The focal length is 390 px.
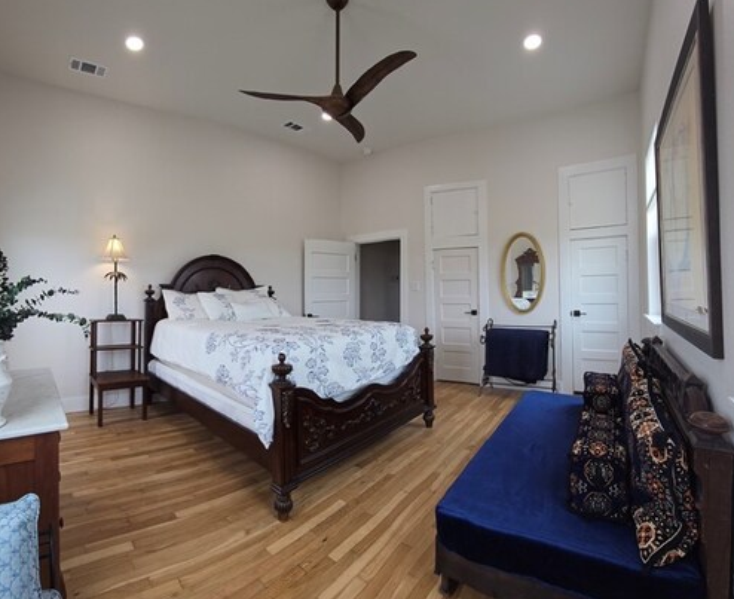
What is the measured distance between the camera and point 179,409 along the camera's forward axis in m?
3.62

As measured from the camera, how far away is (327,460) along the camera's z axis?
2.50 m

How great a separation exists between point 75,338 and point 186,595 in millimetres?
3121

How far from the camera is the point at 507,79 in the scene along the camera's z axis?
389 centimetres

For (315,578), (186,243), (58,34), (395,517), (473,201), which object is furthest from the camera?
(473,201)

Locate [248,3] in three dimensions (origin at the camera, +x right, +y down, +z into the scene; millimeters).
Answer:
(-867, -2152, 2605)

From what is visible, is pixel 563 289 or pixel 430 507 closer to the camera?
pixel 430 507

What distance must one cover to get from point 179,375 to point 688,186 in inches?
142

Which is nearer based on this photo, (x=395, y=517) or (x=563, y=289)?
(x=395, y=517)

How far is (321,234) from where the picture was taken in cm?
606

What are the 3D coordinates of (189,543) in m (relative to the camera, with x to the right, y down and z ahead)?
(-0.89, 1.19, 1.91)

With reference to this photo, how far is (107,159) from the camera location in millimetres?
3774

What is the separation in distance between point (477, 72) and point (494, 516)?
3730 millimetres

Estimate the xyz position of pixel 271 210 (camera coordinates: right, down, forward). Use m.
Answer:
(-1.38, -1.27, 5.27)

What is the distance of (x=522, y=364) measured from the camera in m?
4.54

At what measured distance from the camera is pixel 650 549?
1.31 metres

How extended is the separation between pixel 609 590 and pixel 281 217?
16.3 ft

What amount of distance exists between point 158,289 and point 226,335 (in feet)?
6.20

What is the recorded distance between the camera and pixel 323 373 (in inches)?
100

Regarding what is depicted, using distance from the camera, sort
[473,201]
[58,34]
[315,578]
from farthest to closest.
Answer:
1. [473,201]
2. [58,34]
3. [315,578]

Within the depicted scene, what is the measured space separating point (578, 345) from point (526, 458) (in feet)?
10.2

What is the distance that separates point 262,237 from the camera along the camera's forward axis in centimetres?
517

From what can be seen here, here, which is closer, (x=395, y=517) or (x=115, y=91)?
(x=395, y=517)
